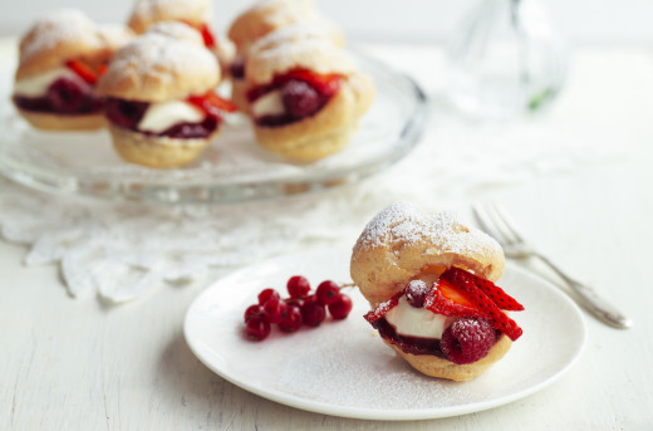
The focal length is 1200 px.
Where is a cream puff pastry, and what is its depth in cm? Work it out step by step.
Location: (435, 290)
Opposite edges: (377, 215), (490, 366)
Apparent span = √((490 - 377)² + (366 - 215)²) = 189 px
Real span ≈ 8.4 cm
Distance from the camera = focal length × real span / apparent span = 1200 × 8.4 / 189 = 53.3 cm
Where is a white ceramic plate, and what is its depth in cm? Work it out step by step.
Location: (362, 354)
Opposite edges: (188, 339), (577, 358)
Apparent span = √((577 - 188)² + (358 - 339)²) = 389 px
Real span ≈ 18.0 cm
Distance from the camera = focal length × real span / apparent span = 1200 × 18.0 / 389 = 55.5 cm
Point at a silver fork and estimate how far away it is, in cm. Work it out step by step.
Location: (524, 250)
Opposite edges: (472, 205), (626, 328)
Apparent span = √((626 - 472)² + (328 - 205)²) = 197 px
Real span ≈ 11.2 cm
Distance from the camera = focal length × real span / apparent span = 1200 × 11.2 / 197 = 68.2 cm
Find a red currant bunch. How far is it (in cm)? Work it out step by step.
Location: (295, 308)
Opposite edges: (245, 321), (348, 295)
Apparent span = √((348 - 245)² + (321 - 295)²) = 106 px
Real span ≈ 5.2 cm
Distance from the camera = focal length × real span / apparent span = 1200 × 5.2 / 106 = 58.9 cm
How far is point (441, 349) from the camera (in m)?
0.53
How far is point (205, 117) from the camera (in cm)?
75.3
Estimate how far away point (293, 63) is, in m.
0.73
